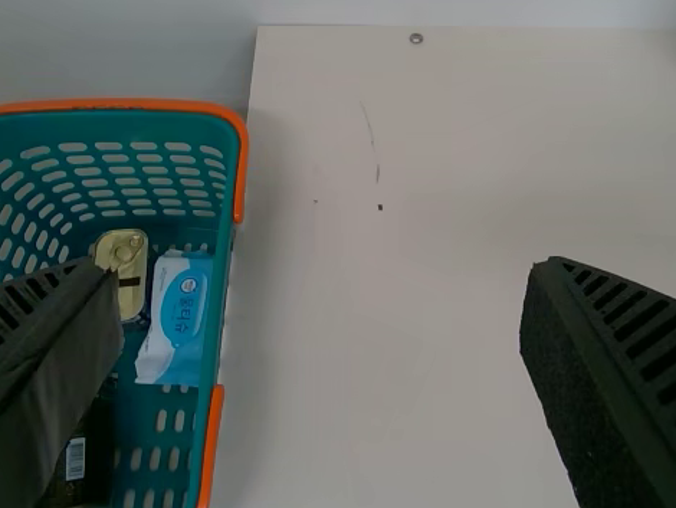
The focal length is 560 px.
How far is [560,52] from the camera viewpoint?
572 millimetres

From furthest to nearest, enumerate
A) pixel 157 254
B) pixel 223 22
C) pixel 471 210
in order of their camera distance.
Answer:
pixel 157 254, pixel 223 22, pixel 471 210

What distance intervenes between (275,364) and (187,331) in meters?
0.141

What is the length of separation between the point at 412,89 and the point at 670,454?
526 mm

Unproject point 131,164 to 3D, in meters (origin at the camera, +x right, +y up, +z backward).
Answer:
(-0.207, 0.090, -0.568)

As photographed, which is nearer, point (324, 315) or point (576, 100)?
point (324, 315)

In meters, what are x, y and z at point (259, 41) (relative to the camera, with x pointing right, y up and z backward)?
(-0.083, 0.227, -0.590)

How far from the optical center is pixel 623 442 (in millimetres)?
72

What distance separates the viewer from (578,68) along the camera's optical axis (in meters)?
0.563

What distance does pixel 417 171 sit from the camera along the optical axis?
0.518m

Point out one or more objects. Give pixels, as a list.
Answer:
- gold tin (122, 265)

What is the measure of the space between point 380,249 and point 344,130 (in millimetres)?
131

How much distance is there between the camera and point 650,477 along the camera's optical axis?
0.216 ft

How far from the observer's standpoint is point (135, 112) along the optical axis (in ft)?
1.654

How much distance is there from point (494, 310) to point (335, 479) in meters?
0.181

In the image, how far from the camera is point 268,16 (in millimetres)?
587

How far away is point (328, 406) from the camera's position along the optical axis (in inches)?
17.14

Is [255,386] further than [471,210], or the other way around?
[471,210]
